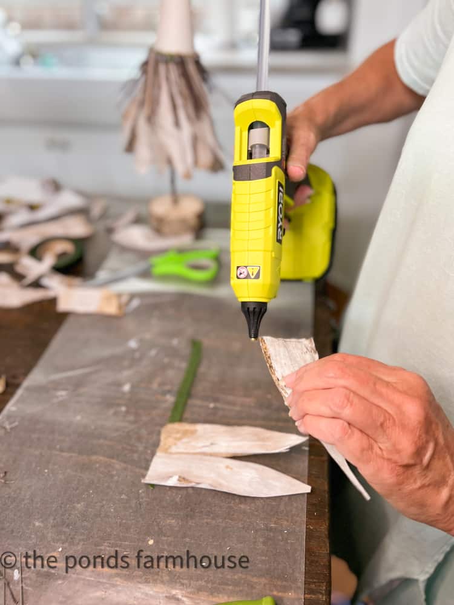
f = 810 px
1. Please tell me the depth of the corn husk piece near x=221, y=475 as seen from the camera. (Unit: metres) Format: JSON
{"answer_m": 0.634}
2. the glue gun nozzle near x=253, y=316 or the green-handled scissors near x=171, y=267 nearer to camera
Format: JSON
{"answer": "glue gun nozzle"}
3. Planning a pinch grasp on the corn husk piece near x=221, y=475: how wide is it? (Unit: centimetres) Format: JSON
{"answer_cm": 2.5}
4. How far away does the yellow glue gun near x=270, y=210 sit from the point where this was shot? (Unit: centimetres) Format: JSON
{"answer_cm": 60.4}
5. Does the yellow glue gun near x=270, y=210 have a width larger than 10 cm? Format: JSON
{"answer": false}
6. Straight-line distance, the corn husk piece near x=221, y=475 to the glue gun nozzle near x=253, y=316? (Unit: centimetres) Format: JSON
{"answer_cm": 12.8}
